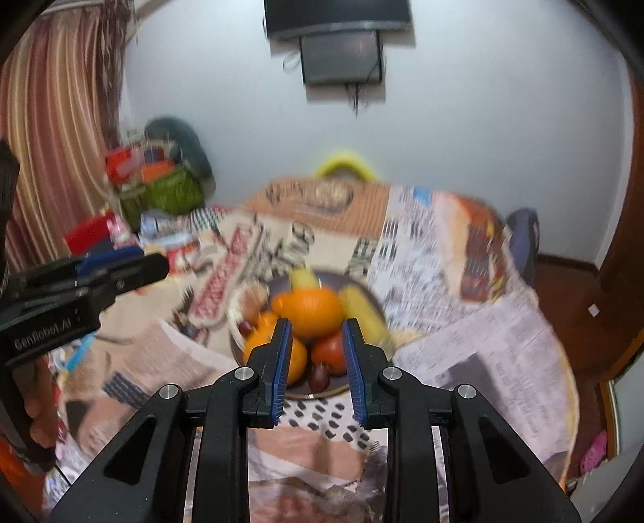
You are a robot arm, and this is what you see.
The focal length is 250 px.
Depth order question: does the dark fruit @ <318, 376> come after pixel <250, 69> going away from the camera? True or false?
false
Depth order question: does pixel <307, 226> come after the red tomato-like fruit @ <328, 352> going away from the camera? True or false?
true
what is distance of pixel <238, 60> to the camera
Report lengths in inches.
40.1 inches
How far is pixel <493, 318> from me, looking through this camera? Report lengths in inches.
11.2 inches
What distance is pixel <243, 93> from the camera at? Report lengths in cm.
114.7 centimetres
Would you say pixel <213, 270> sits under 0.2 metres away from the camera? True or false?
false
